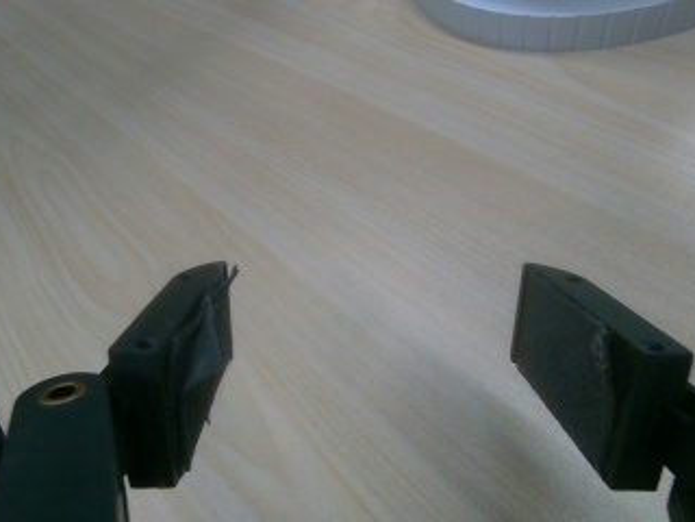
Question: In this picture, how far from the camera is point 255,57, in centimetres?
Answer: That's 25.2 cm.

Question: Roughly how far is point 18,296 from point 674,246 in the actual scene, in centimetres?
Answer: They're about 24.4 cm apart.

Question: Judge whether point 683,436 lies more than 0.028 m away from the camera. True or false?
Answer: True.

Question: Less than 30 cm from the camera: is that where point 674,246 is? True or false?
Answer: True.

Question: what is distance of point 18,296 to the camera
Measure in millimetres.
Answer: About 194 mm from the camera.

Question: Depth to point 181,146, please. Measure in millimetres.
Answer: About 224 mm from the camera.

